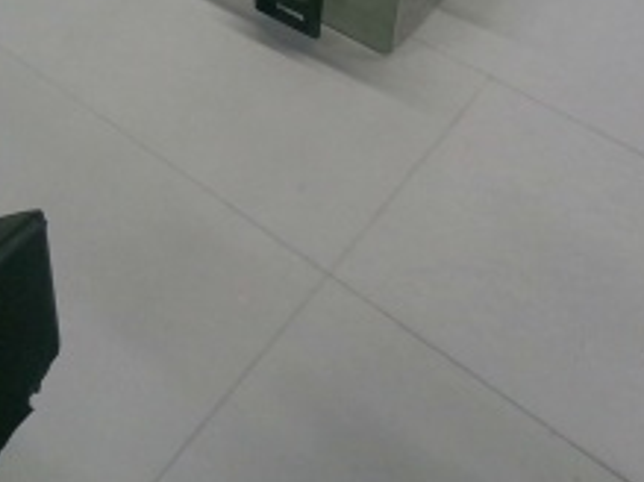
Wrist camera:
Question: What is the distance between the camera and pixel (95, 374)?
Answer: Roughly 0.174 m.

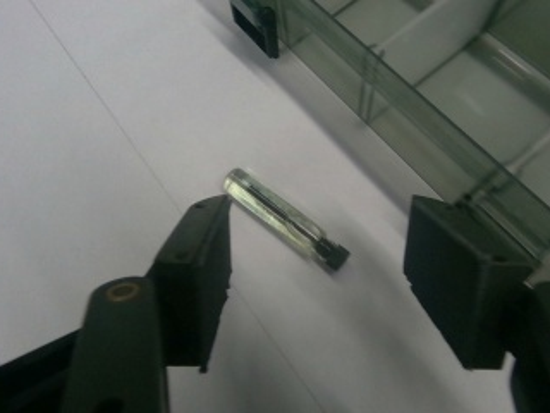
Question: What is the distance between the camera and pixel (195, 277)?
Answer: Roughly 0.068 m.

